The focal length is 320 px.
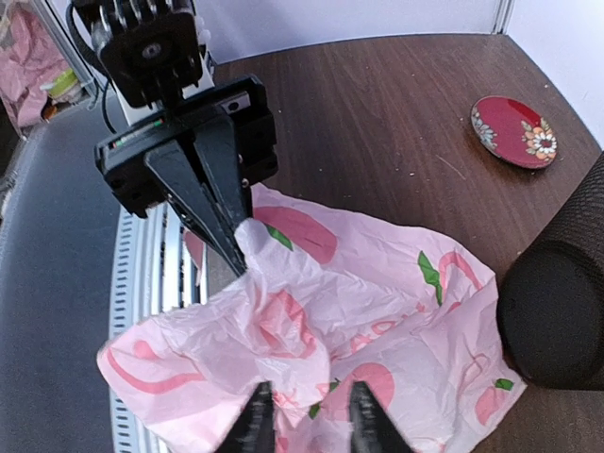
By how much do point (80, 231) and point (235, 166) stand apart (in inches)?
17.64

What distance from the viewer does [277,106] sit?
51.0cm

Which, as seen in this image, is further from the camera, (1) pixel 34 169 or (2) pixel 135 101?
(1) pixel 34 169

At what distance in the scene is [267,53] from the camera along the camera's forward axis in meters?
0.597

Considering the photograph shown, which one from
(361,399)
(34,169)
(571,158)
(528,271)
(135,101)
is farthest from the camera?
(34,169)

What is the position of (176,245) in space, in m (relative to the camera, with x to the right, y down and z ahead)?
(-0.174, 0.029, 0.406)

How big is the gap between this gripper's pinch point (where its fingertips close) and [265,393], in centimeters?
1.8

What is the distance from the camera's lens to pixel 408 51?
0.558 m

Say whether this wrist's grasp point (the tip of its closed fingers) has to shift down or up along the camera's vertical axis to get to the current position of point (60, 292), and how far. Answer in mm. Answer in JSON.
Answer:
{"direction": "down", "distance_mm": 50}

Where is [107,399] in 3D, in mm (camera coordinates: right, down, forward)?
(-255, 224, 312)

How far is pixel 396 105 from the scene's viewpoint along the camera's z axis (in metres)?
0.485

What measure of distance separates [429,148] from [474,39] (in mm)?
392

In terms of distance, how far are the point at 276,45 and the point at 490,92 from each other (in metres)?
0.459

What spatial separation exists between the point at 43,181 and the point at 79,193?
15.0cm

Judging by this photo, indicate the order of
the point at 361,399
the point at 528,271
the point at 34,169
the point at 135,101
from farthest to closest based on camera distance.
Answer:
the point at 34,169, the point at 528,271, the point at 135,101, the point at 361,399

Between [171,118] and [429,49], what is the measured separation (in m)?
0.605

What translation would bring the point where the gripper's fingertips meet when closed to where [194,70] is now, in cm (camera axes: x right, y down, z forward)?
(-4.6, -11.6, 2.0)

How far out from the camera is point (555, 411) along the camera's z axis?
251 mm

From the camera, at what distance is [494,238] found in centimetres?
36.3

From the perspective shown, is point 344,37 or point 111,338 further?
point 344,37

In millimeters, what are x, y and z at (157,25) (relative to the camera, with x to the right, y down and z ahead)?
(-47, -62, 79)

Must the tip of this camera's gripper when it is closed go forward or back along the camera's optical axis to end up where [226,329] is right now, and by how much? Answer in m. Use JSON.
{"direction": "forward", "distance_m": 0.038}

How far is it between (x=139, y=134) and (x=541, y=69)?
0.770 m

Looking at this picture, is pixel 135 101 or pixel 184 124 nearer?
pixel 135 101

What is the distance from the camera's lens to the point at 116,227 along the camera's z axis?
0.429m

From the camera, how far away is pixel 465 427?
241mm

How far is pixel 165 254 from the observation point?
401 millimetres
